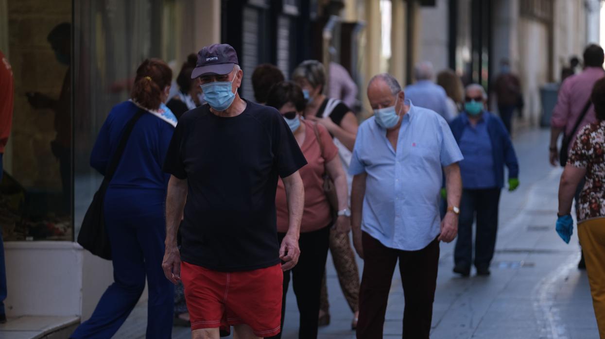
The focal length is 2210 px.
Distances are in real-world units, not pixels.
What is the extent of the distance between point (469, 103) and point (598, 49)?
1376 mm

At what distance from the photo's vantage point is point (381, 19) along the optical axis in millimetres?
41562

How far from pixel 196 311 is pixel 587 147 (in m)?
3.20

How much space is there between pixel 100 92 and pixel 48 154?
6.65 feet

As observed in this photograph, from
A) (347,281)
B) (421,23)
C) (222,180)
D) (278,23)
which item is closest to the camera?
(222,180)

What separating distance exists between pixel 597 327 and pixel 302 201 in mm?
3507

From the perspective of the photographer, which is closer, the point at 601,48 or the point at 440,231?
the point at 440,231

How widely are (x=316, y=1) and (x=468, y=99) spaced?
35.6ft

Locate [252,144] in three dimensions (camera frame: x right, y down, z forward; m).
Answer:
(-0.22, -0.11, 9.68)

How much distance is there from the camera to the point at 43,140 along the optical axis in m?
15.6

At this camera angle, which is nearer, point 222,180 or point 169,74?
point 222,180

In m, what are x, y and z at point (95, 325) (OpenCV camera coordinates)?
(-1.16, 0.87, 12.33)

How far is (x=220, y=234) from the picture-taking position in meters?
9.62

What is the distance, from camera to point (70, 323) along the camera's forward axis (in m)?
14.2

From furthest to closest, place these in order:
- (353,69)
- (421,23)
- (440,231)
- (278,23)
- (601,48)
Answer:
(421,23) → (353,69) → (278,23) → (601,48) → (440,231)

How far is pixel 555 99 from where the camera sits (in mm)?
70312

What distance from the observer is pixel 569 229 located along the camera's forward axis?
41.9 feet

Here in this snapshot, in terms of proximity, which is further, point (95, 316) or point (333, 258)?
point (333, 258)

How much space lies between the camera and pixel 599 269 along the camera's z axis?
1201 cm

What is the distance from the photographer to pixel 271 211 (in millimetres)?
9906

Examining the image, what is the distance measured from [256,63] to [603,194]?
13.9 m

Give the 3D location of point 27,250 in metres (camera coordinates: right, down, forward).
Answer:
(-1.82, 0.54, 14.64)

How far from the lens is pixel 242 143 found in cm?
964
